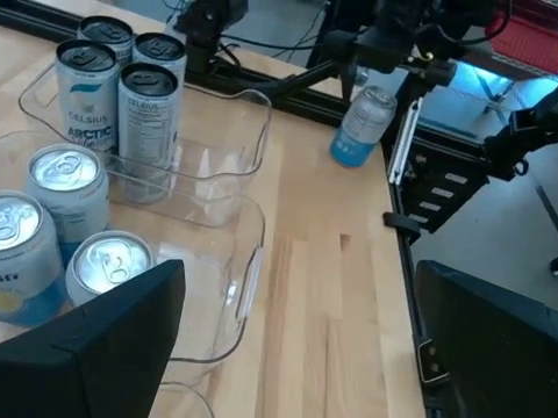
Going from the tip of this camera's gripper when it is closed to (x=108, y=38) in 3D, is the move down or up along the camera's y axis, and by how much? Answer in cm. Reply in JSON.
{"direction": "up", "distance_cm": 19.6}

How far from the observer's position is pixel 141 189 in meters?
0.44

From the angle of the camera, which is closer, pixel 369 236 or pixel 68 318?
pixel 68 318

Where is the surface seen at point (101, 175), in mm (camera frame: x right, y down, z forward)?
(-154, -29, 323)

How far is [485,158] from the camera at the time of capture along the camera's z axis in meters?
0.77

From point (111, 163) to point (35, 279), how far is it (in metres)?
0.17

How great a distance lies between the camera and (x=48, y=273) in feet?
0.97

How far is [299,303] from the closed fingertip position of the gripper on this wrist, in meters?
0.34

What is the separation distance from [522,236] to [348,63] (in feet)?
6.96

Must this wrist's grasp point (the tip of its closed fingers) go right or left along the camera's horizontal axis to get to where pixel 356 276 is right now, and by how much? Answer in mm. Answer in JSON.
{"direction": "right", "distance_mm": 92}

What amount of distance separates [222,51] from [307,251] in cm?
47.8

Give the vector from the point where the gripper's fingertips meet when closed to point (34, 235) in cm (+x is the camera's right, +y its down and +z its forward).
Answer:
(-18.6, -0.1, 15.9)

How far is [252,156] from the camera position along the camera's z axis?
0.58m

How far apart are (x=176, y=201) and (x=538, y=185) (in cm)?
289.9

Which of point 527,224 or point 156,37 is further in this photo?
point 527,224

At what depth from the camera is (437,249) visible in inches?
74.01

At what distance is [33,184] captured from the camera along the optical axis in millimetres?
295

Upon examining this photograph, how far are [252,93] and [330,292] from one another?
37.9 centimetres

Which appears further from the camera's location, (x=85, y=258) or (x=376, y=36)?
(x=376, y=36)

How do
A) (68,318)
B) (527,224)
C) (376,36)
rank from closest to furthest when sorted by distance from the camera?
(68,318) < (376,36) < (527,224)

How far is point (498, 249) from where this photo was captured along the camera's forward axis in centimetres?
202.9

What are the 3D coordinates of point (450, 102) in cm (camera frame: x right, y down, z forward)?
(137.7, -85.5, 305.1)

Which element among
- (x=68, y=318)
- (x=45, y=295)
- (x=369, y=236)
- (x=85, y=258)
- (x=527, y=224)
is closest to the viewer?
(x=68, y=318)

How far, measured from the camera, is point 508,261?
198.0cm

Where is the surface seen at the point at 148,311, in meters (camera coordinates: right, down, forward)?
(-0.028, 0.022, 0.079)

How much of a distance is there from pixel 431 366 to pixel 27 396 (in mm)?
435

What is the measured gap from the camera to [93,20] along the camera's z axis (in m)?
0.40
